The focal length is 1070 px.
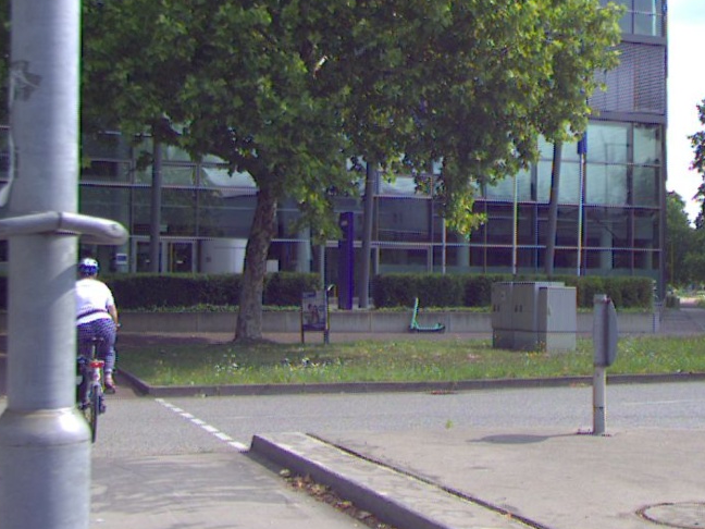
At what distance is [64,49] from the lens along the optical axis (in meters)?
18.8

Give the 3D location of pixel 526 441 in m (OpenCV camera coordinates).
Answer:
(1.54, 1.50, 9.41)

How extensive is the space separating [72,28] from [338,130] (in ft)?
15.9

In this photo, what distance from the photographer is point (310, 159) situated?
22.6m

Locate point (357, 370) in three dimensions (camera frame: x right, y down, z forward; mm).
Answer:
(86, 1627, 17078)

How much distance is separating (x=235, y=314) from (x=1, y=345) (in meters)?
9.45

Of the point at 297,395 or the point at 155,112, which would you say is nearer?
the point at 297,395

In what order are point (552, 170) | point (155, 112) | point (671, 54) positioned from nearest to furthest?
point (155, 112) < point (552, 170) < point (671, 54)

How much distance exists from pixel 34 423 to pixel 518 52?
38.9 ft

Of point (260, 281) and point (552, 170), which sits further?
point (260, 281)

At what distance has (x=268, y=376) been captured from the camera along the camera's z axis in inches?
657

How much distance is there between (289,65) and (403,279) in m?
16.6

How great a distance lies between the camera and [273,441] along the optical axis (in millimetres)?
10783

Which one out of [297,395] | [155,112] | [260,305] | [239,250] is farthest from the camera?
[239,250]

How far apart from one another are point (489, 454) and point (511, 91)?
12190 millimetres

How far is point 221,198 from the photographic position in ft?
146

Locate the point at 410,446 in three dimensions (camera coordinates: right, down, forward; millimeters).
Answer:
(503, 1497, 9155)

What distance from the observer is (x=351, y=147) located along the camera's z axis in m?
19.0

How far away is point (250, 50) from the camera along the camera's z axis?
1895cm

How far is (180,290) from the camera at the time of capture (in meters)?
11.4

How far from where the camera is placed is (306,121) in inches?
762

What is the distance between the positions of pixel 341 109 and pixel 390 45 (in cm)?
241

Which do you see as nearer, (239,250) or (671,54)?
(239,250)
